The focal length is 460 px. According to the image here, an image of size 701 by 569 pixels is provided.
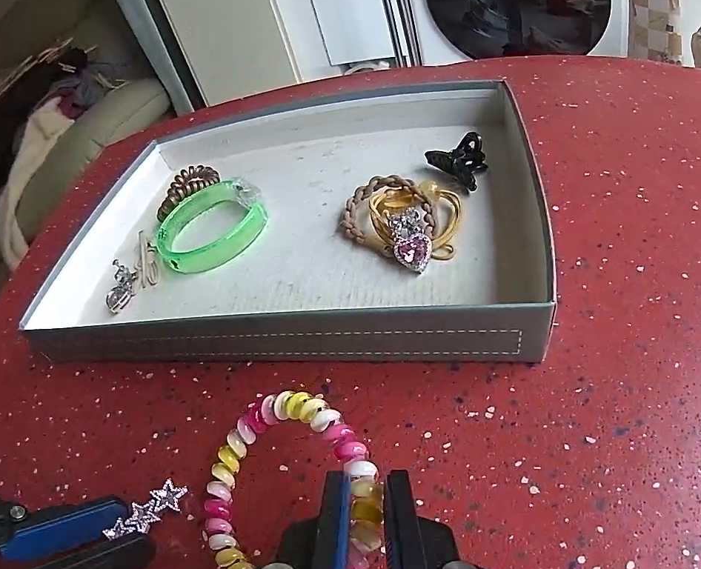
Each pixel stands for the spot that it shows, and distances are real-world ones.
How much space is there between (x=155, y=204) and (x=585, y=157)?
0.32m

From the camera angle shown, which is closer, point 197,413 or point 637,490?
point 637,490

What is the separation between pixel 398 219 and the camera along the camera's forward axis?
0.22 meters

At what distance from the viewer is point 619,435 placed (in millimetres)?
142

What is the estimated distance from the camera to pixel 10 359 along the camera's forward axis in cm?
27.7

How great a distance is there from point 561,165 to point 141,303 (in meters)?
0.27

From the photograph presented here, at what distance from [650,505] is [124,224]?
1.221ft

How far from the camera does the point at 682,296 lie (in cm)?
17.6

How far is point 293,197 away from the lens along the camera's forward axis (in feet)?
0.95

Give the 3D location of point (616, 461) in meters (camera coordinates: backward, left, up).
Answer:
(-0.135, -0.097, -0.060)

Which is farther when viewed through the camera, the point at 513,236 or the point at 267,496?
the point at 513,236

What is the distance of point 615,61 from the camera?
376mm

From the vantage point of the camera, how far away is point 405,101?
31.0 cm

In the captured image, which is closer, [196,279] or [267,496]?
[267,496]

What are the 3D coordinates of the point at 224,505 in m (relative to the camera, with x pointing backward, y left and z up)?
(-0.137, 0.044, -0.073)

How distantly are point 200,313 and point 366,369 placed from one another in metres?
0.10

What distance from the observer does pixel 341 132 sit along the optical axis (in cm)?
33.7
